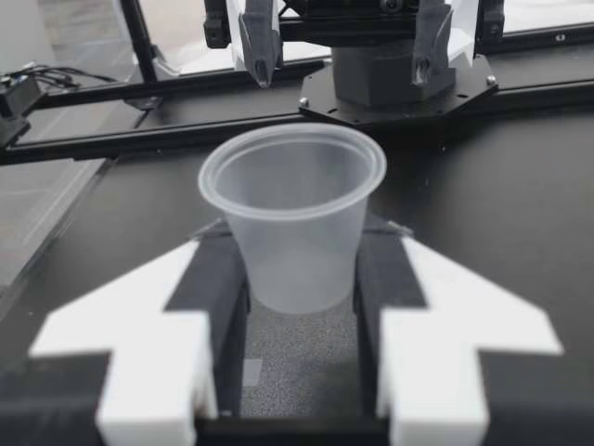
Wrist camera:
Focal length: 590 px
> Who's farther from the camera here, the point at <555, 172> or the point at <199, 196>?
The point at <199, 196>.
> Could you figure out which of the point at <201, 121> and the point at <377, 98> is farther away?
The point at <201, 121>.
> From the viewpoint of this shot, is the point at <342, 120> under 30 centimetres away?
No.
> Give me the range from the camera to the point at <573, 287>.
36.4 centimetres.
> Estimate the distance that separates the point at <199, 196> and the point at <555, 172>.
31.1 centimetres.
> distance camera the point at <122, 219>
54.1 centimetres.
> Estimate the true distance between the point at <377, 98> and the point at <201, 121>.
23.4 centimetres.
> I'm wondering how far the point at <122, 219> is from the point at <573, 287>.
37.7 centimetres.
